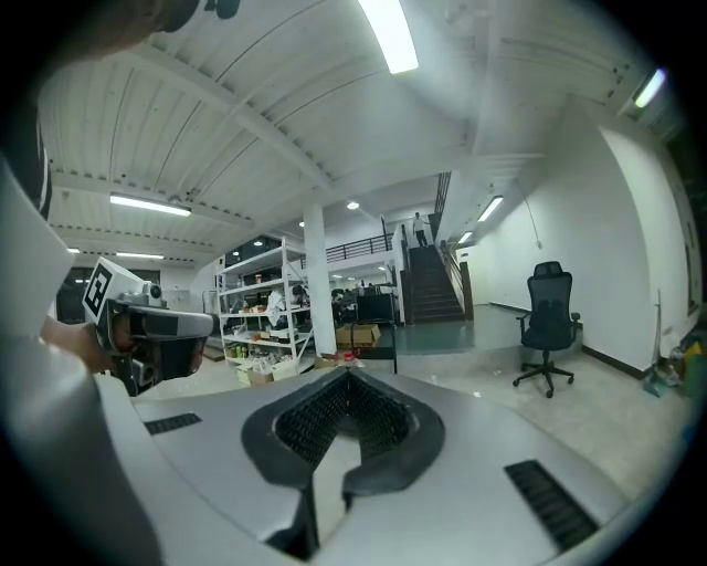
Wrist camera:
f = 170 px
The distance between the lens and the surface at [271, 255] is 232.5 centimeters.
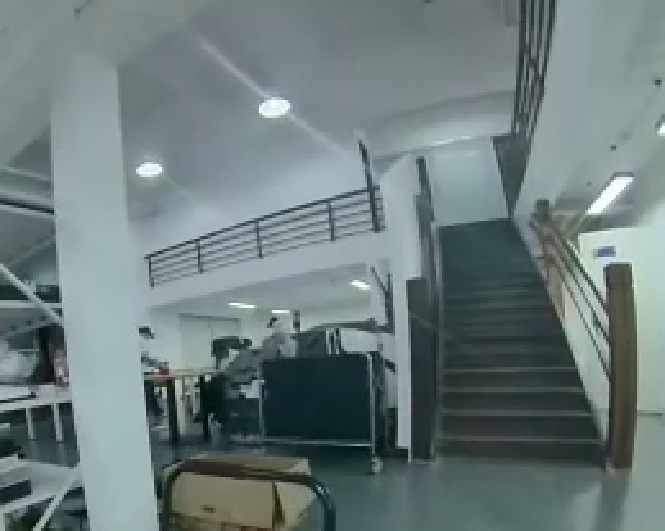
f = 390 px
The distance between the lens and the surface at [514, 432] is 285.5 centimeters.
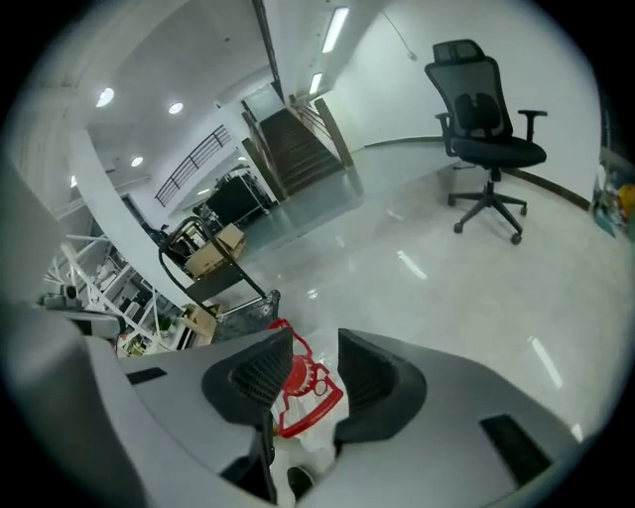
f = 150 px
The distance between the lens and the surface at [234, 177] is 201.1 centimeters.
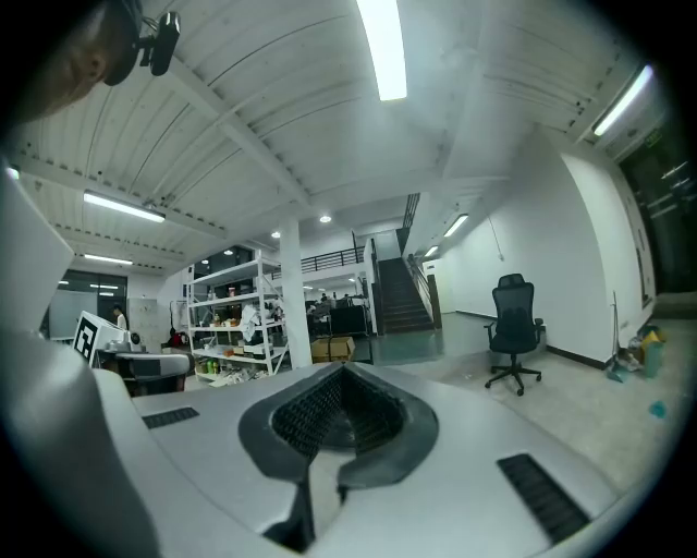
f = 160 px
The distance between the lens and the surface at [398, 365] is 200.4 centimeters.
